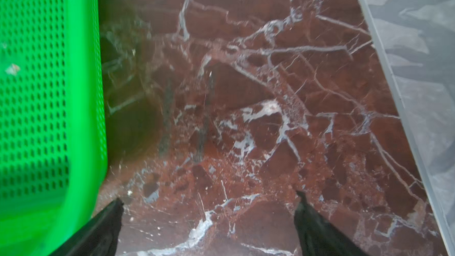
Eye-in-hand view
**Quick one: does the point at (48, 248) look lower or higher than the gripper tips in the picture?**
lower

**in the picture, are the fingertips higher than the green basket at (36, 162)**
no

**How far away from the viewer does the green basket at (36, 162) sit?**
19 cm

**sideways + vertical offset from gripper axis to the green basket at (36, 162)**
left: 18 cm, down: 4 cm

